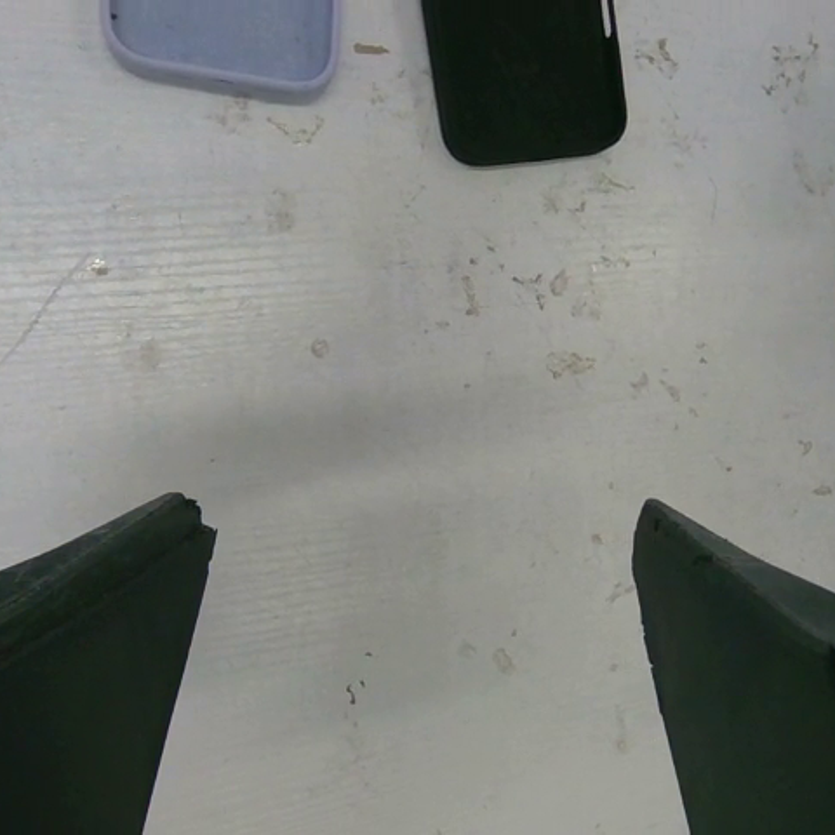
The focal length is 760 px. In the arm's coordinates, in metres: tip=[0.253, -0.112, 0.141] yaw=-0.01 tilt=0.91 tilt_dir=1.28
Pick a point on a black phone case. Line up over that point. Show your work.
Black phone case: pixel (522, 53)
Going straight down, the gripper lands at: (304, 462)
Gap right in the image ≈ 0.080 m
Gap up in the image ≈ 0.157 m
Image right, in the arm's axes = (cos(yaw), sin(yaw)) = (cos(-0.01), sin(-0.01)) = (1.000, -0.010)
Image up, in the arm's axes = (-sin(yaw), cos(yaw)) = (0.010, 1.000)
Move = gap right × image right + gap up × image up = 0.080 × (1.000, -0.010) + 0.157 × (0.010, 1.000) = (0.082, 0.156) m
New position = tip + move = (0.253, -0.112) + (0.082, 0.156) = (0.335, 0.044) m
Distance to move = √(0.082² + 0.156²) = 0.176 m
Already lined up (within 0.02 m)? 0.176 ≥ 0.02, so no
